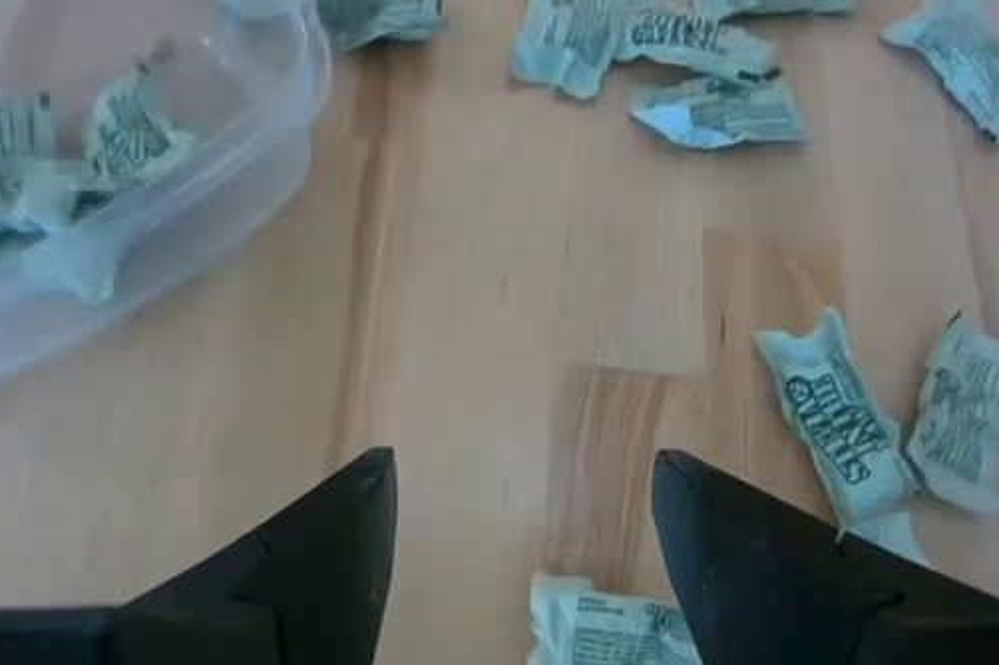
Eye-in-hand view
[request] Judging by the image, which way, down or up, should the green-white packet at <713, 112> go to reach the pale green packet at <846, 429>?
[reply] down
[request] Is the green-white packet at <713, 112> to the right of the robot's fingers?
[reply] yes
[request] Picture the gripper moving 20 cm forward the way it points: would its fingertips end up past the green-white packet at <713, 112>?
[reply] yes
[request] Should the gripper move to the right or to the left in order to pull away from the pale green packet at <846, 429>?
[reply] left
